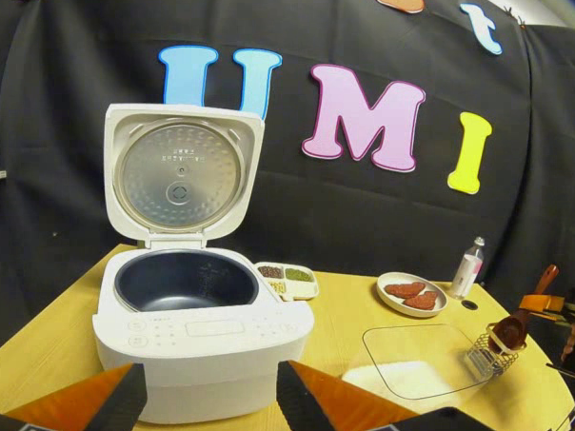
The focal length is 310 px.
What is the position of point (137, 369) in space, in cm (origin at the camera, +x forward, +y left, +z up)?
(12.3, 7.2, -9.1)

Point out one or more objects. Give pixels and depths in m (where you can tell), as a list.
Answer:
- wire chopstick holder [485, 355]
- white rice cooker [202, 338]: 0.240 m

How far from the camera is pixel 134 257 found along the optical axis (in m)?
0.408

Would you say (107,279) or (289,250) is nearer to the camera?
(107,279)

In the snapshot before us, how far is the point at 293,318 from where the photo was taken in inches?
11.38

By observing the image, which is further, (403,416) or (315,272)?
(315,272)

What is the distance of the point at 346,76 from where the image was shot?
752 millimetres

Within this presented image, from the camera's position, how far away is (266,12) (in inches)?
26.26

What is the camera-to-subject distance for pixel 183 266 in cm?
48.0

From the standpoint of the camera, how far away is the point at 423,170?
2.836 feet

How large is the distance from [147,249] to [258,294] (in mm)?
203

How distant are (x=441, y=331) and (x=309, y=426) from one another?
2.144 ft

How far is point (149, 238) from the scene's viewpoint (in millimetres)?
448

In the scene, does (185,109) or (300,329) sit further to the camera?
(185,109)

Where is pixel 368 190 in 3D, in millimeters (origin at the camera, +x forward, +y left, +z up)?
(858, -238, 81)

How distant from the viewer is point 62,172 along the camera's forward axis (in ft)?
2.265

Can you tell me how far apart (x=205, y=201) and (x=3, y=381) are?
446 millimetres

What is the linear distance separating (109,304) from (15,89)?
0.820 meters
